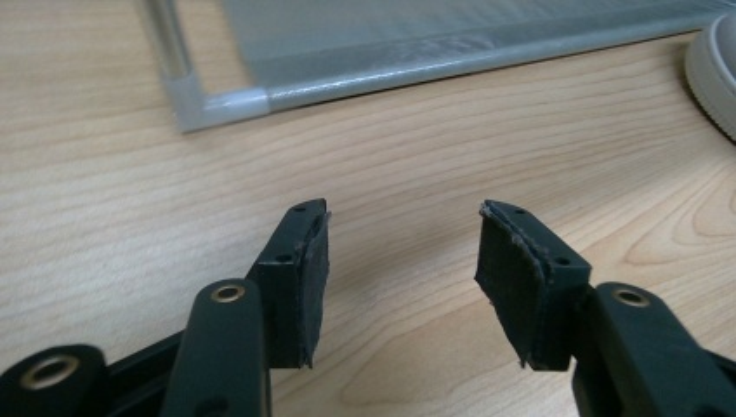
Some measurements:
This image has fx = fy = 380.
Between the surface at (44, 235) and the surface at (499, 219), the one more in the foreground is the surface at (499, 219).
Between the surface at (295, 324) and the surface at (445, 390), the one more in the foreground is the surface at (295, 324).
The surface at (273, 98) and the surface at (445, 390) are 12 cm apart.
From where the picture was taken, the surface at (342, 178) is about 15 cm away.
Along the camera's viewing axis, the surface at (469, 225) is 15 cm out.
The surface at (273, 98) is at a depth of 15 cm.
